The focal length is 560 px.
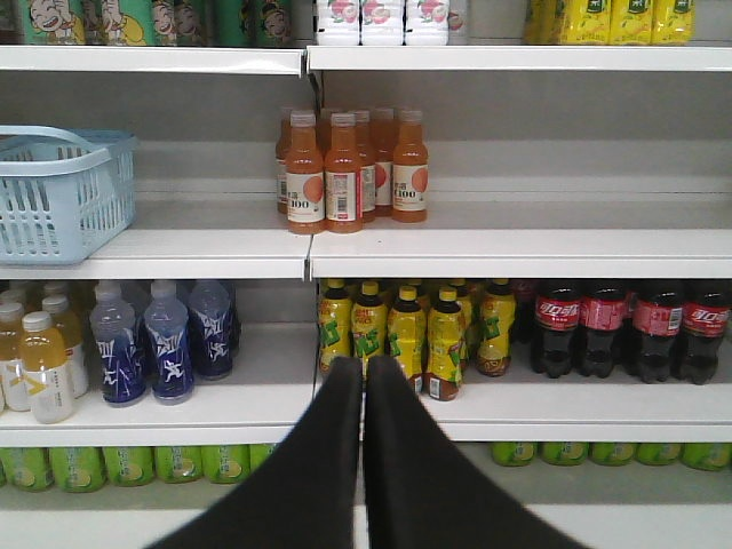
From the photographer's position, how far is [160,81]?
43.11 inches

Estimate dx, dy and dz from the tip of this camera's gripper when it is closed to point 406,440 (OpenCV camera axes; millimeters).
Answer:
(6, -3, -37)

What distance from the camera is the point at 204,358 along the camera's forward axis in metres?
1.070

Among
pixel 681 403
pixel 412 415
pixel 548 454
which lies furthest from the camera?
pixel 548 454

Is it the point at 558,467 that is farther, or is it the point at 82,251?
the point at 558,467

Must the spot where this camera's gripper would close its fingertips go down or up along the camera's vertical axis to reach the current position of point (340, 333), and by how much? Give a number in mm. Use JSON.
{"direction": "down", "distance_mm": 110}

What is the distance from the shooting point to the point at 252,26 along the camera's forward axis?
1015mm

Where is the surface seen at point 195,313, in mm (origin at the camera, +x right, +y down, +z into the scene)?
(-306, 104, 1033)

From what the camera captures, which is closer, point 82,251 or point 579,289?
point 82,251

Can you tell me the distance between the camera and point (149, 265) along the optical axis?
0.850 m

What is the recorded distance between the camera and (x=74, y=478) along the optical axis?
1145 millimetres

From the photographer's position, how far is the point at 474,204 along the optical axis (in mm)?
1155

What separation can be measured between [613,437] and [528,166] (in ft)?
1.769

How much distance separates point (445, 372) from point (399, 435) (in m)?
0.940

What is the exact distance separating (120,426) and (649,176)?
1112mm

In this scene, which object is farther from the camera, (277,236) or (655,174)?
(655,174)

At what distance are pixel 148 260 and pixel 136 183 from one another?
37.8cm

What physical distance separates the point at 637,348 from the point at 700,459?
347 millimetres

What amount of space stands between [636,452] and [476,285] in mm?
554

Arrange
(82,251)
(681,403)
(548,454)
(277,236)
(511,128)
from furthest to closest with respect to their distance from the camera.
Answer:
(548,454), (511,128), (681,403), (277,236), (82,251)

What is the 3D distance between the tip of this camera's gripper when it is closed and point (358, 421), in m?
0.030

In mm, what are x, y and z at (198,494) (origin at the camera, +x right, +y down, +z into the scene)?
(-334, 481, 1156)

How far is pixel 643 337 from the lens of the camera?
106.0cm

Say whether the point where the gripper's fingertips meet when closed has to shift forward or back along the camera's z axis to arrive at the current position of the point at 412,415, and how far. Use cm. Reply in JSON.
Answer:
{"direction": "back", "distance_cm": 2.9}

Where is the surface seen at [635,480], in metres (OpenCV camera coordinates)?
(0.566, 0.467, 1.189)

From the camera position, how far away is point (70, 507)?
1118 millimetres

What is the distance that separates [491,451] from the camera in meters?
1.260
